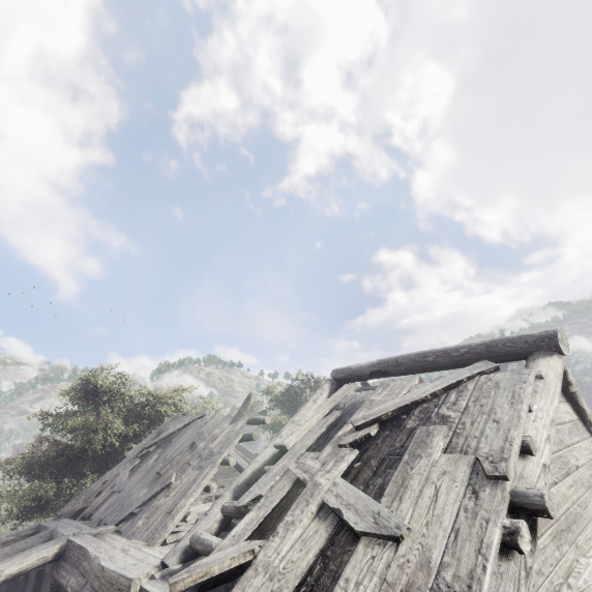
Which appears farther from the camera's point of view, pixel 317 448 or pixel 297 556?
pixel 317 448

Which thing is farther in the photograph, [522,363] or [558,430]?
[522,363]

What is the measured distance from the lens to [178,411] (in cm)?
2014

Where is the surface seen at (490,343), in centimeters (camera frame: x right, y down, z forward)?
(341, 86, 588)

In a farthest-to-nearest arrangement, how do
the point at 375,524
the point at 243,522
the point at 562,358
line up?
1. the point at 562,358
2. the point at 243,522
3. the point at 375,524

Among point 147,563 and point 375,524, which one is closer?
point 375,524

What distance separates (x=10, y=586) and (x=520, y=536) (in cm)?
3094

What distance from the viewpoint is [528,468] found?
3.41 meters

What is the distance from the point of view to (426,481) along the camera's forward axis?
354 centimetres

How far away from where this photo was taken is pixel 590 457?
5480mm

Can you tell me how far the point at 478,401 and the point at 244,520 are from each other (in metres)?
3.61

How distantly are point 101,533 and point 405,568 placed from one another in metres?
8.26

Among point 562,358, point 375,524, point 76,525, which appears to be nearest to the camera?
point 375,524

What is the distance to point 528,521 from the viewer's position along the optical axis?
9.67 feet

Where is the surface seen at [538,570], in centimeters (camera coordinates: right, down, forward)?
(219, 250, 302)

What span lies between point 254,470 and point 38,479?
59.0ft

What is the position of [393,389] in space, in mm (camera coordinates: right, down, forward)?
(1840, 1802, 6272)

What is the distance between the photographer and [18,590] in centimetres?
2035

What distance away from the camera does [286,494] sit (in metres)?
4.63

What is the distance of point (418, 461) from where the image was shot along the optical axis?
3.87 m

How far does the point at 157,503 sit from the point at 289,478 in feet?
17.2

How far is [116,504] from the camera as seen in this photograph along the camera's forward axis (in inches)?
376

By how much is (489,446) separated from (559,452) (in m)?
1.63
